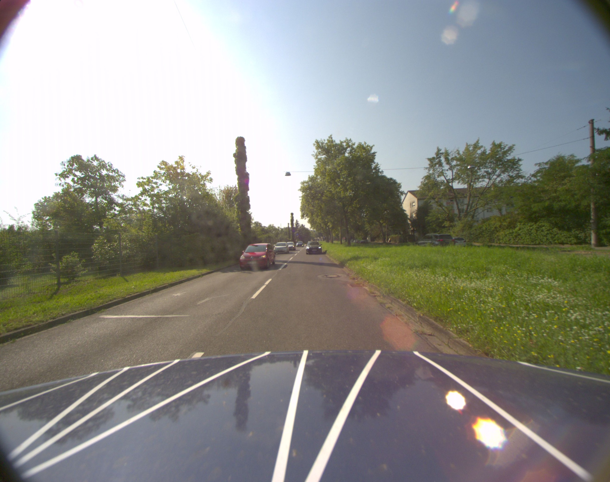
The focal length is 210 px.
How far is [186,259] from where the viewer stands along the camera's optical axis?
14.8m

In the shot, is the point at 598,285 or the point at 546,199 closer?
the point at 598,285

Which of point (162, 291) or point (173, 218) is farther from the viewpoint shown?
point (173, 218)

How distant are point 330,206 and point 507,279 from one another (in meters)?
22.6

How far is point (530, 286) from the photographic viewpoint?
5.23 metres

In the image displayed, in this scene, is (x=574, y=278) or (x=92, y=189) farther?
(x=92, y=189)

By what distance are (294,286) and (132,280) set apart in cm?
775

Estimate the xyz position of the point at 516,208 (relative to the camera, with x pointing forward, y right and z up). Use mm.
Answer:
(23755, 23357, 3815)

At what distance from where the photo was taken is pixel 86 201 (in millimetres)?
21662

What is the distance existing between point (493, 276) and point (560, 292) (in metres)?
1.34

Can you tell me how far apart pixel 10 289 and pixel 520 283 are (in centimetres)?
1759

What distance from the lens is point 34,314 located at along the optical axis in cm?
497

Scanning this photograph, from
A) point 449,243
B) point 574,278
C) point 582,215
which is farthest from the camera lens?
point 582,215

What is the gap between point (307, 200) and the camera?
94.8 feet

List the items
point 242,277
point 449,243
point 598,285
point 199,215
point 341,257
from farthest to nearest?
point 449,243
point 199,215
point 341,257
point 242,277
point 598,285

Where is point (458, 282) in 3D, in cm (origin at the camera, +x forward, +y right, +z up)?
(578, 410, -105)

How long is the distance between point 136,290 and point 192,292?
1.89m

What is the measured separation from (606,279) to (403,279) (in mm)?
4189

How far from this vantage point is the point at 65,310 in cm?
525

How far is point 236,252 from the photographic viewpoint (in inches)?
733

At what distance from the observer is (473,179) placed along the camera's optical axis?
3482 centimetres

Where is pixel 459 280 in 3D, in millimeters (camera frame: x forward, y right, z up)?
(5921, 4238, -1037)

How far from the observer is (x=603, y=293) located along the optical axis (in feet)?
14.1
